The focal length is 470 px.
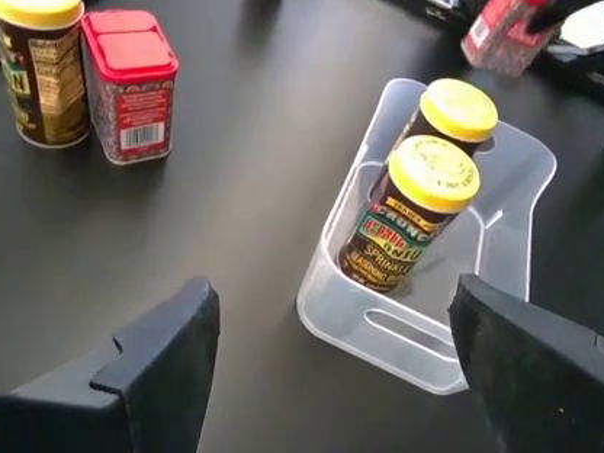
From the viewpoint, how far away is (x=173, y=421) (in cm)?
7.5

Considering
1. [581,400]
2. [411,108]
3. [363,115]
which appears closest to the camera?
[581,400]

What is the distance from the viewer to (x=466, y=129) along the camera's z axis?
0.289 metres

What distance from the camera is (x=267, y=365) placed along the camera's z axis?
0.282 metres

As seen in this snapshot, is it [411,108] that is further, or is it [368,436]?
[411,108]

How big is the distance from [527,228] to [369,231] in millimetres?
126

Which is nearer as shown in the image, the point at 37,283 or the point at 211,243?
the point at 37,283

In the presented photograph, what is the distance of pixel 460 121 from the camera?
0.288 meters

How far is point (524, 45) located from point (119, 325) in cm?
45.5

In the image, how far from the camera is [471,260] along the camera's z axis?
377 mm

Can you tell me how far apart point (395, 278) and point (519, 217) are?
12.0 cm

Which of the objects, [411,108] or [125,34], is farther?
[411,108]

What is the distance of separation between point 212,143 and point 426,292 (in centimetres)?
20.0

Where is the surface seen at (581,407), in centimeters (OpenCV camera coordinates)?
(3.9, 2.5, 6.6)

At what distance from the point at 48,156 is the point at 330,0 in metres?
0.388

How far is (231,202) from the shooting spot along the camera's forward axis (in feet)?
1.133

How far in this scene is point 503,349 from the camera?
0.084 metres

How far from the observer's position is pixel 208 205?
338 mm

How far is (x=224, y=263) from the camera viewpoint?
0.313 metres

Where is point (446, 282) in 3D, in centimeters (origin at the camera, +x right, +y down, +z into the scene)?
(10.8, 4.2, 35.7)

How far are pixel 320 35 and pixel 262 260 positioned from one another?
301mm

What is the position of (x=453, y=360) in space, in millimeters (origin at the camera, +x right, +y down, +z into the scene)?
(84, 74, 262)

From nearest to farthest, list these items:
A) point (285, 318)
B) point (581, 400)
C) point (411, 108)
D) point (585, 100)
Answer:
point (581, 400), point (285, 318), point (411, 108), point (585, 100)
